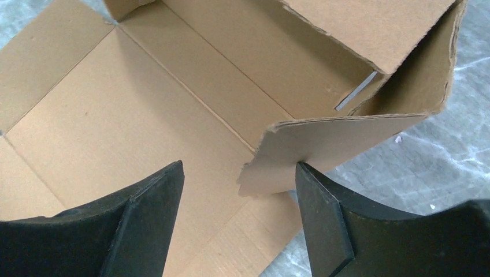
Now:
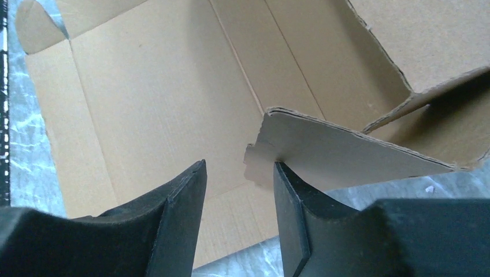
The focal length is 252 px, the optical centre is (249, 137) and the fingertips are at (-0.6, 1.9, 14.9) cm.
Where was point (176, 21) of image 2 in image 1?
[115, 76]
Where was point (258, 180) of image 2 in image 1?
[254, 193]
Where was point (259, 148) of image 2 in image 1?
[257, 164]
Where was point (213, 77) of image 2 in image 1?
[174, 117]
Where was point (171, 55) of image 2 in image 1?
[123, 111]
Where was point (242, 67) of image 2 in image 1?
[198, 96]
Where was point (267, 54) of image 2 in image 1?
[216, 77]
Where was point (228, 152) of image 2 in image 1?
[217, 179]
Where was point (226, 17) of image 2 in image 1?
[163, 56]
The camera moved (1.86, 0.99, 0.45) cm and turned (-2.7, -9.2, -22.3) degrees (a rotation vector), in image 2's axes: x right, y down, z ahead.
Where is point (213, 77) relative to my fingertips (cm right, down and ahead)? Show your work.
Match in image 1: (174, 117)
Lens distortion: small
Corrected for the turn = (174, 117) rotated by (2.7, 9.2, 22.3) degrees = (230, 87)
Disparity in x = 230 − 213 = 17 px
Pixels from centre = 230 − 249 = -19 px
Depth = (focal length × move right − pixels from centre × move ahead) ÷ disparity = (252 × 1.86 − (-19) × 0.45) ÷ 17 = (468.72 − (-8.55)) ÷ 17 = 477.27 ÷ 17 = 28.1 cm
Right of the camera = (x − centre x) × depth ÷ focal length = (213 − 249) × 28.1 ÷ 252 = -4.0 cm
Down from the camera = (y − centre y) × depth ÷ focal length = (77 − 137) × 28.1 ÷ 252 = -6.7 cm
From the fingertips = (right, down, depth) − fingertips = (-4.0, -6.7, 28.1) − (-0.6, 1.9, 14.9) = (-3.4, -8.6, 13.2) cm
Between the fingers? no
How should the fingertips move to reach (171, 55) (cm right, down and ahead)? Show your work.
Match in image 1: (123, 111)
Lens distortion: small
Corrected for the turn = (123, 111) rotated by (2.7, 9.2, 22.3) degrees = (188, 65)
Disparity in x = 188 − 171 = 17 px
Pixels from centre = 188 − 249 = -61 px
Depth = (focal length × move right − pixels from centre × move ahead) ÷ disparity = (252 × 1.86 − (-61) × 0.45) ÷ 17 = (468.72 − (-27.45)) ÷ 17 = 496.17 ÷ 17 = 29.2 cm
Right of the camera = (x − centre x) × depth ÷ focal length = (171 − 249) × 29.2 ÷ 252 = -9.0 cm
Down from the camera = (y − centre y) × depth ÷ focal length = (55 − 137) × 29.2 ÷ 252 = -9.5 cm
From the fingertips = (right, down, depth) − fingertips = (-9.0, -9.5, 29.2) − (-0.6, 1.9, 14.9) = (-8.4, -11.4, 14.3) cm
Between the fingers? no
